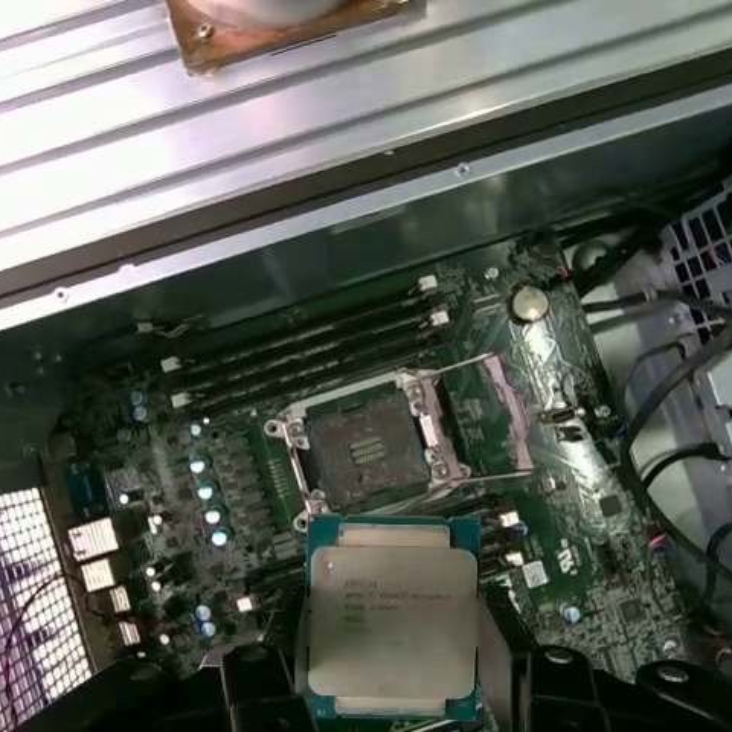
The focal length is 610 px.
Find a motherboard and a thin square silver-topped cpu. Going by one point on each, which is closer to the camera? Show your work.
Motherboard: pixel (439, 388), depth ≈ 34.4 cm
Thin square silver-topped cpu: pixel (392, 609), depth ≈ 15.3 cm
Depths: 15.3 < 34.4
Answer: thin square silver-topped cpu
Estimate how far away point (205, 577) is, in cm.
33.6
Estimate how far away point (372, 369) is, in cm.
34.3
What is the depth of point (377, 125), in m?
0.37
